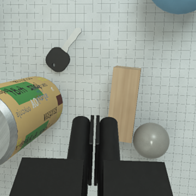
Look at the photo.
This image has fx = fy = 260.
**Question:** Report the distance the key lies ahead of the fingertips along the gripper's heading. (Unit: millimeters)
**Answer:** 203 millimeters

**Question:** Hey, is the block within 90 millimeters of your fingertips right now? Return a boolean.
**Answer:** False

**Question:** Determine if the end effector, advanced 50 millimeters along its pointing direction, would still be short of the can. Return a boolean.
**Answer:** True

**Question:** Check whether the can lies right of the TCP. Return a boolean.
**Answer:** False

